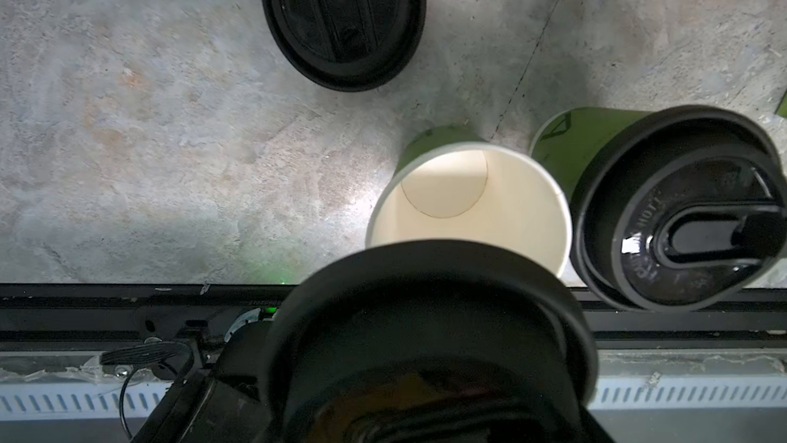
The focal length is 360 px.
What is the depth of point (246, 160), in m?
0.24
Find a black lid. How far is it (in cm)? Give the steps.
Location: (687, 223)
Edge pixels: (633, 125), (719, 297)
Apparent size = √((719 - 633)² + (297 - 125)²) = 192 px
Actual size ≈ 8.1 cm
Depth = focal length · actual size / apparent size = 360 · 8.1 / 192 = 15.2 cm
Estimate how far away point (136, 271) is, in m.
0.27
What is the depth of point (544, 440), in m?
0.08
